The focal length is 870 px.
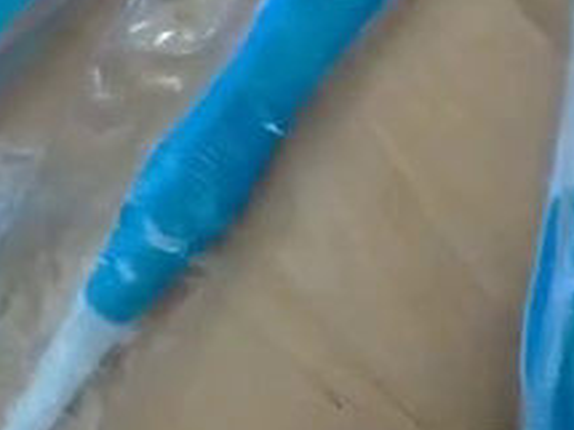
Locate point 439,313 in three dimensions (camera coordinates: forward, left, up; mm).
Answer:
(101, -18, -12)

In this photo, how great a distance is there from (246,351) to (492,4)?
0.168 ft

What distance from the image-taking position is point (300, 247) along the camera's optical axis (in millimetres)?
106

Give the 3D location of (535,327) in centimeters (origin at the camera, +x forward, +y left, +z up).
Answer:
(9.5, -2.8, -1.3)

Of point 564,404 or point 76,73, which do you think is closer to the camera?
point 564,404

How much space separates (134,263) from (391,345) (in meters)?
0.03

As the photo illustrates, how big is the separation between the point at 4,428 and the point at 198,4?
5.4 centimetres

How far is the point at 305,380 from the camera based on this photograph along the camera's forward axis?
0.10 metres

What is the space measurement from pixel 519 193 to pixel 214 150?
36 millimetres

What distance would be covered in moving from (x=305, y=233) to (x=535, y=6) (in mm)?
39

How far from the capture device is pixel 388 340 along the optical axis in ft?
0.34

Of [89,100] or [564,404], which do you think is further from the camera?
[89,100]

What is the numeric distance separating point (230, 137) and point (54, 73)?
0.072ft

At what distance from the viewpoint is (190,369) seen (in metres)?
0.11

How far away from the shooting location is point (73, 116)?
0.360 feet

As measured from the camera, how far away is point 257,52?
10.5cm

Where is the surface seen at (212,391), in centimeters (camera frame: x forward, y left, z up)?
(10.6, 0.9, -2.1)

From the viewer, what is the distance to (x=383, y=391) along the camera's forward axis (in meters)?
0.10

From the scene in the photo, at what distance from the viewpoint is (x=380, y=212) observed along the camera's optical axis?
0.10m

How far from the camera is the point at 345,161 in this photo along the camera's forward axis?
10.6 centimetres
